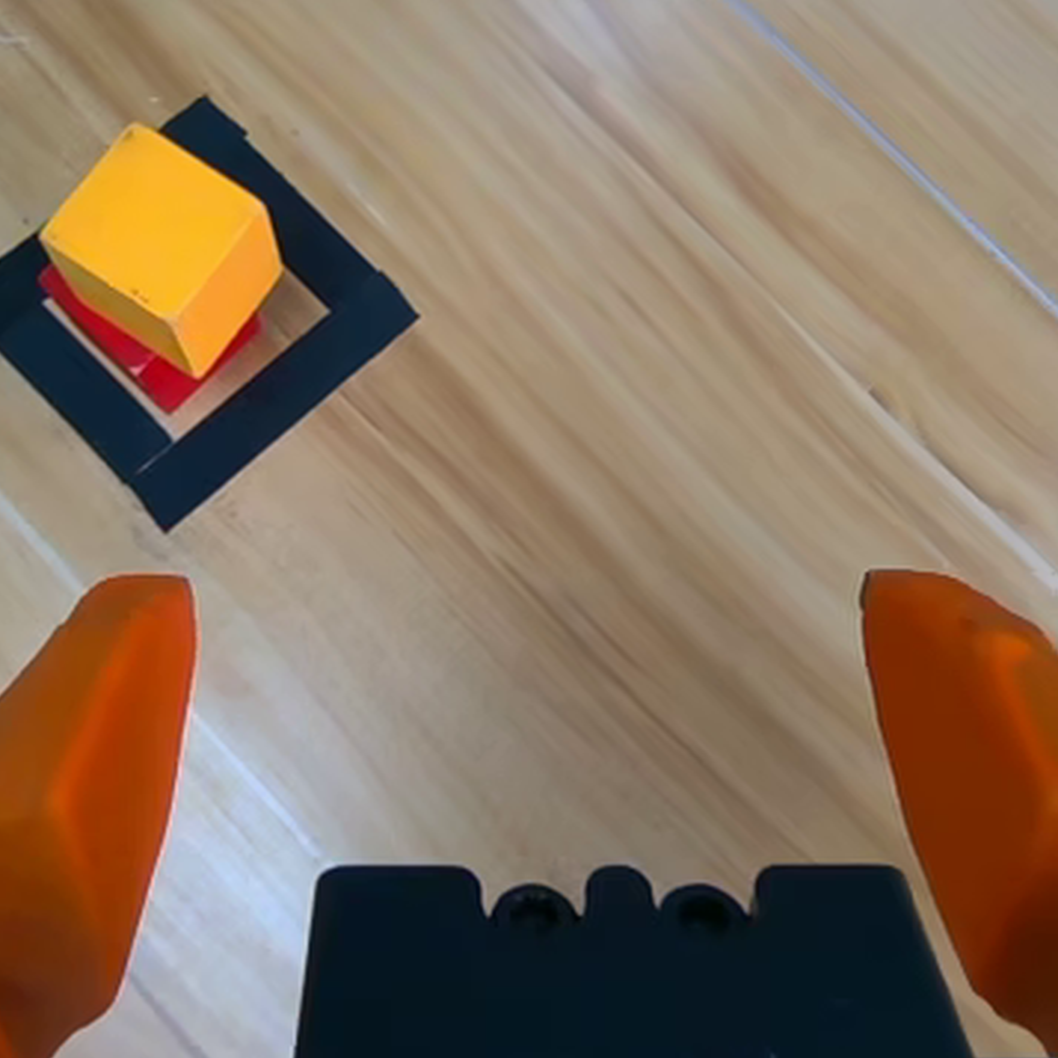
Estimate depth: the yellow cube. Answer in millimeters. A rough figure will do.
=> Approximately 279 millimeters.
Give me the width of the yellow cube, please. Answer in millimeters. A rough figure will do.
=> Approximately 54 millimeters.
